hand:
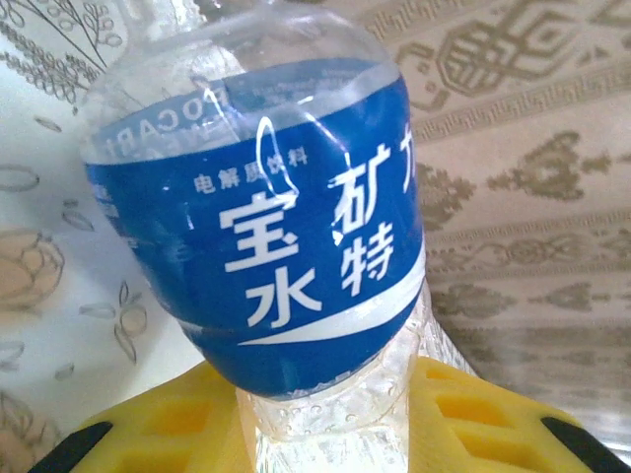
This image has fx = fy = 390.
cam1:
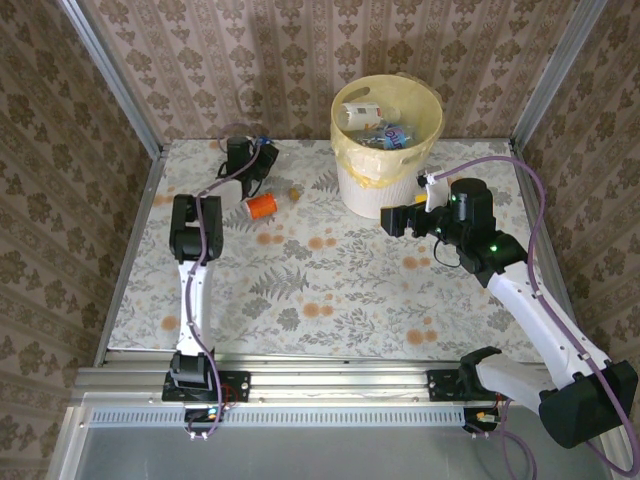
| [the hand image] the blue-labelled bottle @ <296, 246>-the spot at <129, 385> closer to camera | the blue-labelled bottle @ <296, 246> |
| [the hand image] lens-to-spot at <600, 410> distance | 20.2 inches |
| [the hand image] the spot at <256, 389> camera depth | 2.6 inches |
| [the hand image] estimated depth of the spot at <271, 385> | 2.6 inches |
